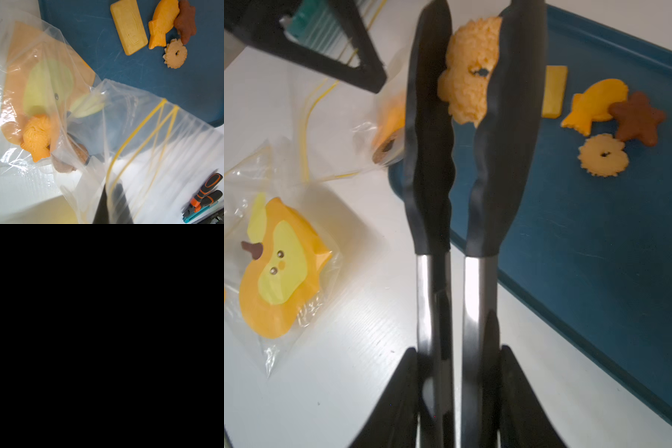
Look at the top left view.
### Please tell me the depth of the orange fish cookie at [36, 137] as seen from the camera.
roughly 0.153 m

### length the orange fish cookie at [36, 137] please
roughly 0.058 m

